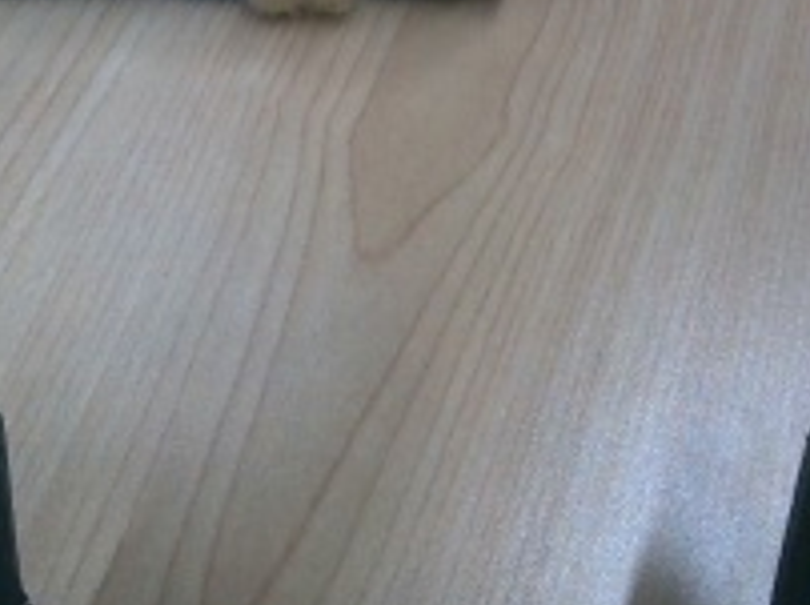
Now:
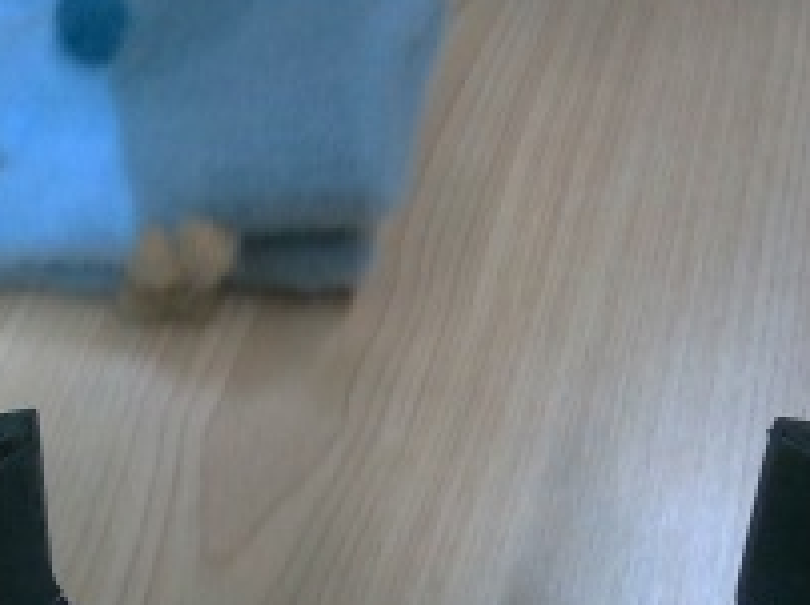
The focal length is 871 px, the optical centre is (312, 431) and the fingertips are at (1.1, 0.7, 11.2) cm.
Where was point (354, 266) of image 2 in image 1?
out of view
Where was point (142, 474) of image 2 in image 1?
[283, 172]
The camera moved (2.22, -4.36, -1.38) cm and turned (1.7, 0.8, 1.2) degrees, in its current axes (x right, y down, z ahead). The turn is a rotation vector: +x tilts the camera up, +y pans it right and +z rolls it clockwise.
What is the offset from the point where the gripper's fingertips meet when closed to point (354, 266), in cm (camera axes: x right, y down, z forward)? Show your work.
Same point in image 1: out of view, so can't triangulate
Depth ~ 15.4 cm
Right of the camera = (x - centre x) * depth / focal length = (354 - 312) * 15.4 / 871 = 0.7 cm
Down from the camera = (y - centre y) * depth / focal length = (266 - 431) * 15.4 / 871 = -2.9 cm
From the fingertips = (right, down, depth) - fingertips = (0.7, -2.9, 15.4) - (1.1, 0.7, 11.2) = (-0.4, -3.6, 4.2) cm
Would the fingertips close on that exact spot? no
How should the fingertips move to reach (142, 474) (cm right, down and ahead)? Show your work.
Same point in image 1: (283, 172)
Lens distortion: small
With the camera's turn undone = (283, 172) rotated by (-1.7, -0.8, -1.2) degrees = (266, 201)
Parallax in y = 201 - 474 = -273 px
Pixels from centre = 201 - 431 = -230 px
Depth = (focal length * move down - pixels from centre * move ahead) / parallax = (871 * (-4.36) - (-230) * (-1.38)) / (-273) = (-3797.56 - 317.4) / (-273) = -4114.96 / (-273) = 15.1 cm
Right of the camera = (x - centre x) * depth / focal length = (142 - 312) * 15.1 / 871 = -2.9 cm
Down from the camera = (y - centre y) * depth / focal length = (474 - 431) * 15.1 / 871 = 0.7 cm
From the fingertips = (right, down, depth) - fingertips = (-2.9, 0.7, 15.1) - (1.1, 0.7, 11.2) = (-4.0, 0.0, 3.9) cm
Would the fingertips close on that exact spot? no
